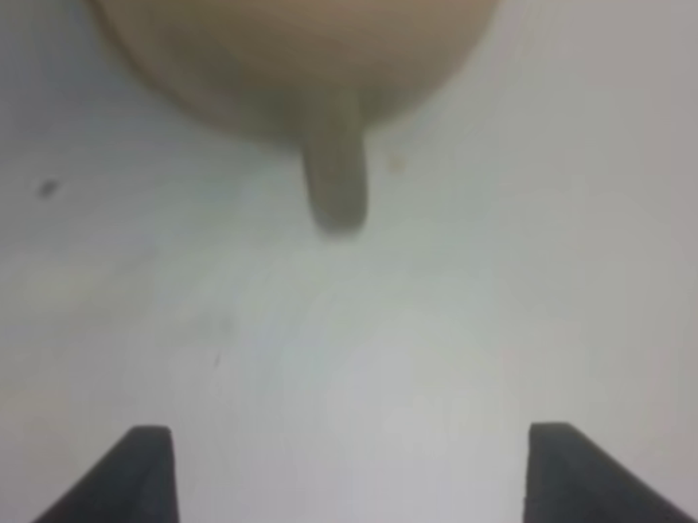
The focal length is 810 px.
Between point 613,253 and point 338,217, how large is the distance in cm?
8.4

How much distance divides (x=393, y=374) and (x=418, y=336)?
14 millimetres

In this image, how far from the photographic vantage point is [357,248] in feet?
0.773

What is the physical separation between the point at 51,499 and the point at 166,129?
11.7cm

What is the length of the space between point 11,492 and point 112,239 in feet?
0.278

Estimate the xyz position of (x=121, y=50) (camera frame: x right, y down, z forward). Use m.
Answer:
(-0.060, -0.056, 0.215)

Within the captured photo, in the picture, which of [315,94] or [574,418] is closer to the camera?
[315,94]

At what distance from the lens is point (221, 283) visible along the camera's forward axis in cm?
23.4

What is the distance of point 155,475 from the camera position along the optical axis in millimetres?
107

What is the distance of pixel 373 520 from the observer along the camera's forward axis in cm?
26.0

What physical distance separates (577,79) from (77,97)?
5.42 inches

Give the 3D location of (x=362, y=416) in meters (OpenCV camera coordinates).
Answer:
(0.004, 0.047, 0.250)

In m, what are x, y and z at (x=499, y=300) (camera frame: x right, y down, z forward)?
(0.045, 0.012, 0.245)

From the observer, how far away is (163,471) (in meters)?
0.113

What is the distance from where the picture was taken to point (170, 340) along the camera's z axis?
23.7 centimetres

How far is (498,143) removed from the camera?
9.16 inches

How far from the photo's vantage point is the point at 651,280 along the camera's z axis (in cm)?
25.0

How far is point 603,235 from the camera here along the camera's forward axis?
24.4 centimetres

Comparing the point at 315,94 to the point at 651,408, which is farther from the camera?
the point at 651,408

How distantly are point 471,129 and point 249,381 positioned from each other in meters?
0.098
